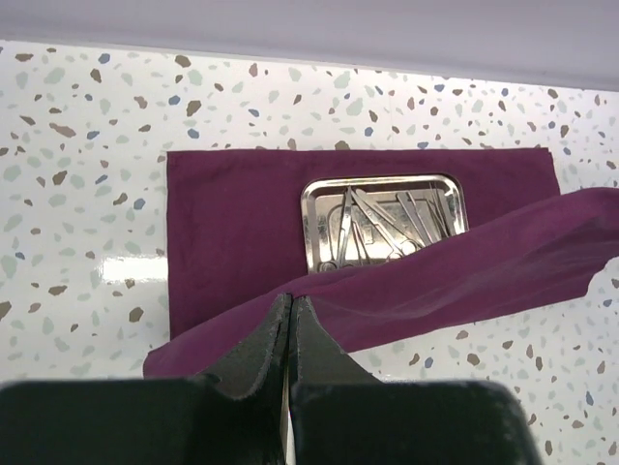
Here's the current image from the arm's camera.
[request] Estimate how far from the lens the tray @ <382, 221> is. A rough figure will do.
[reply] 53 cm
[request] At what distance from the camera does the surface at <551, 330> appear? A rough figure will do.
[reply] 57 cm
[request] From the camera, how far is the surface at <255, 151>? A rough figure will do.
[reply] 51 cm
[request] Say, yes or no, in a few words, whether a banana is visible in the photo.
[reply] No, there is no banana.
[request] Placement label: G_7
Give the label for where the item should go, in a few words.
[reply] G_7
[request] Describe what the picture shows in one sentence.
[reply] A dark gripper is seen above a speckled surface with a purple cloth partly folded over a metal tray of shiny metal instruments.
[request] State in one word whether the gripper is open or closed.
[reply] Closed
